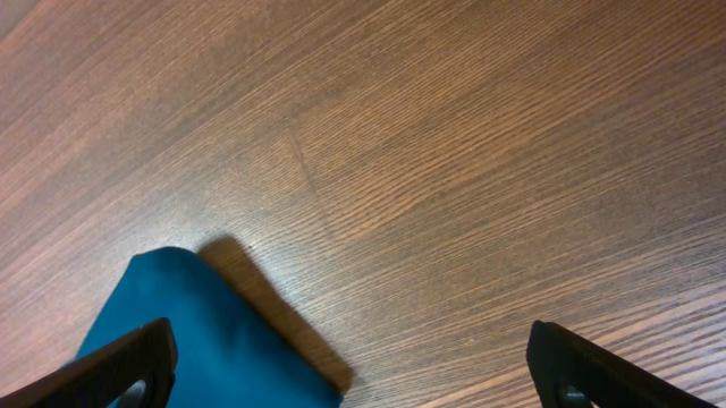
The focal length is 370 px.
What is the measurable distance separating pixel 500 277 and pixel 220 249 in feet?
0.700

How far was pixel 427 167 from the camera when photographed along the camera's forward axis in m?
0.250

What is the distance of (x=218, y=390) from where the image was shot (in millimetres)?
258

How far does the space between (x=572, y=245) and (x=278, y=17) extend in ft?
0.886

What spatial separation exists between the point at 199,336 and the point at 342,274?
0.111m

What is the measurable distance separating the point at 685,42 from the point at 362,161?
0.663 ft

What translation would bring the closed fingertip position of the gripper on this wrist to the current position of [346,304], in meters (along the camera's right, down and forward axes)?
(-0.009, 0.038, 0.169)

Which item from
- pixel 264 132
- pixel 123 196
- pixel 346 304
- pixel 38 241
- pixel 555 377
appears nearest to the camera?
pixel 555 377

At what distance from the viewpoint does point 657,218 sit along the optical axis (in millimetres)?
209

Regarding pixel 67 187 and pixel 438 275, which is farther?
pixel 67 187

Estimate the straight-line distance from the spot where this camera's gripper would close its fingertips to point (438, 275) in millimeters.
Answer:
160

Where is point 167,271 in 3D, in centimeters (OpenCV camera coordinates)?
(-14.4, 5.1, 27.4)

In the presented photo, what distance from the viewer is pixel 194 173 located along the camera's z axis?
311mm

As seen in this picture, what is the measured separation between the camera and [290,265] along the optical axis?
27.9 centimetres

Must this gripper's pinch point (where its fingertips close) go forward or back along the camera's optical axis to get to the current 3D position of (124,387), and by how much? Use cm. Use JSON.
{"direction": "back", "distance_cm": 2.1}

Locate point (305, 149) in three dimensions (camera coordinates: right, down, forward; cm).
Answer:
(-4.1, -4.1, 27.9)

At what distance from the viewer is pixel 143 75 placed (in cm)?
33.4

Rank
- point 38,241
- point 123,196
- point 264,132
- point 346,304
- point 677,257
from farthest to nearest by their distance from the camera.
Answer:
point 38,241 → point 123,196 → point 264,132 → point 346,304 → point 677,257

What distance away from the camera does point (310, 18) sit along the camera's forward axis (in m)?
0.284

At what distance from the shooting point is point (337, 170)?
0.887 feet

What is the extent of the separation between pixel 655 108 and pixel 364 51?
0.186 meters

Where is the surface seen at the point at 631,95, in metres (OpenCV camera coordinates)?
(0.160, -0.063, 0.215)

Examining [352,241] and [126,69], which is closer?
[352,241]

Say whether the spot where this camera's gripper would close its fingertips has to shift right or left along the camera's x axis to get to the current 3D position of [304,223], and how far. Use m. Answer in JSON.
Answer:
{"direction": "left", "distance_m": 0.041}

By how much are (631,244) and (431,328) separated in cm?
12.9

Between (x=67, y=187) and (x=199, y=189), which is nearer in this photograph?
(x=199, y=189)

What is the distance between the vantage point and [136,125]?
0.334 m
